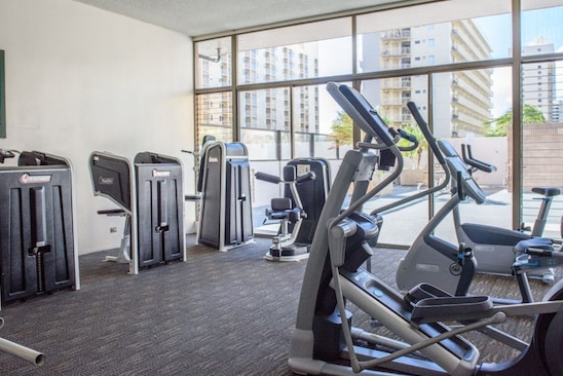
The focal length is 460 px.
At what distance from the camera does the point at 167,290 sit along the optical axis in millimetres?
4062

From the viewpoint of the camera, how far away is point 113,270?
4.81 meters

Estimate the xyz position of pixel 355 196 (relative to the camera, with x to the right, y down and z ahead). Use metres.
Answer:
(0.39, 0.04, 2.38)

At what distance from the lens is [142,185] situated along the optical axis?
4751 mm

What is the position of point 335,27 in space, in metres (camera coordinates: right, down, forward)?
(0.71, -2.12, 6.04)

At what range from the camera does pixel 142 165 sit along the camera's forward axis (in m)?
4.78

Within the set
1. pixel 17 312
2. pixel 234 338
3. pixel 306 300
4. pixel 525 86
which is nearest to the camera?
pixel 306 300

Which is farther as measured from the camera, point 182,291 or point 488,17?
point 488,17

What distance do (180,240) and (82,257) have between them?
125 centimetres

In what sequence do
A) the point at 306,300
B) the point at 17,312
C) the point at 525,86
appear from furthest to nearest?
1. the point at 525,86
2. the point at 17,312
3. the point at 306,300

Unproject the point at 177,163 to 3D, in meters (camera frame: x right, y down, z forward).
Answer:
(-1.17, -0.27, 5.20)

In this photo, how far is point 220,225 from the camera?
586 cm

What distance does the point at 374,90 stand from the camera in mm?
5807

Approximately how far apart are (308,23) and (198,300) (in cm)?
412

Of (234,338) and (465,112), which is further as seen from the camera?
(465,112)

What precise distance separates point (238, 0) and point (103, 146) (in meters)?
2.45

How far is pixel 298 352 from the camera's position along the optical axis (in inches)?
94.7

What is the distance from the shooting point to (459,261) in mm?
3177

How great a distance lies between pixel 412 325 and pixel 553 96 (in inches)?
152

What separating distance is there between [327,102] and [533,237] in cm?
340

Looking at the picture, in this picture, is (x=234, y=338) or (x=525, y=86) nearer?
(x=234, y=338)

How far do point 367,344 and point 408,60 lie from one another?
3.95m

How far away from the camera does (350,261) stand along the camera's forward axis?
2349 millimetres
